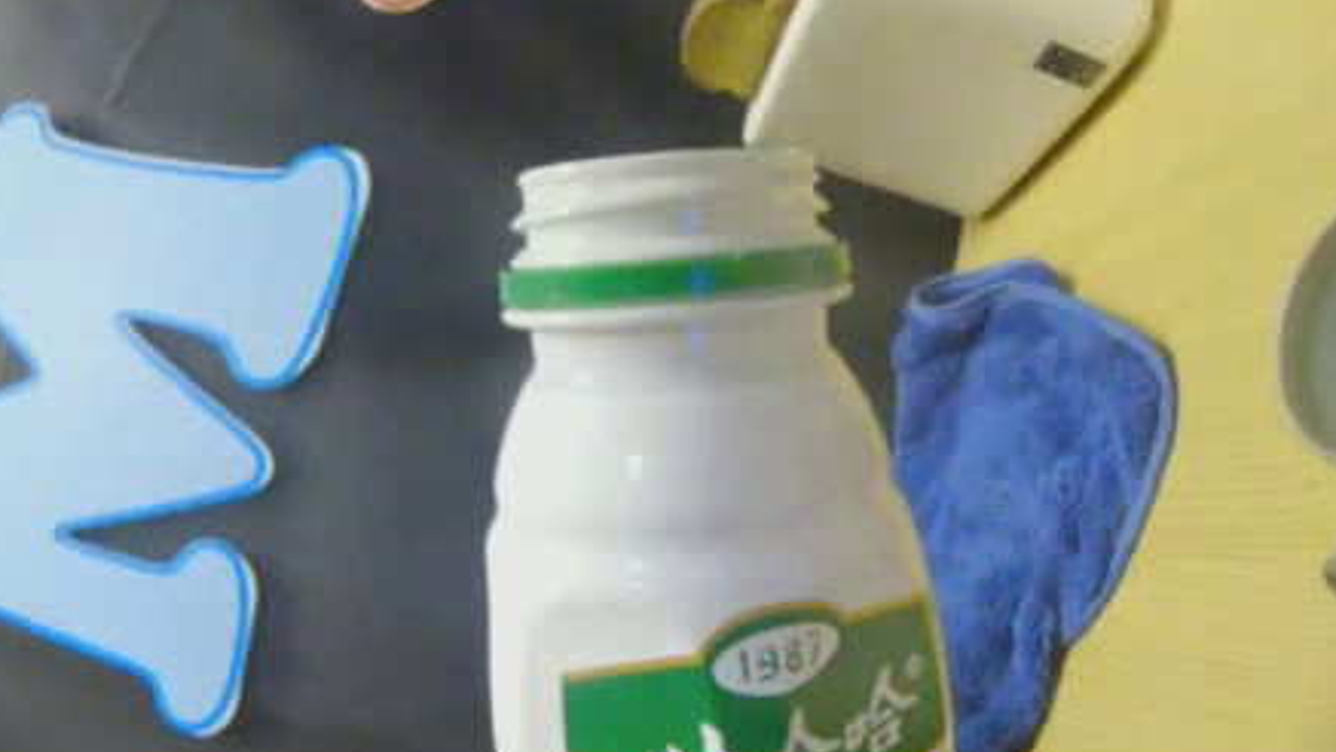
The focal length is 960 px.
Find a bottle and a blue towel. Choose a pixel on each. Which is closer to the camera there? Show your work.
Bottle: at (707, 588), depth ≈ 9.0 cm
Blue towel: at (1034, 380), depth ≈ 41.8 cm
Comparison: 9.0 < 41.8
Closer: bottle
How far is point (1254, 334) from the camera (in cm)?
29.8
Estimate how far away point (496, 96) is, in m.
0.54
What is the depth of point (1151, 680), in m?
0.30
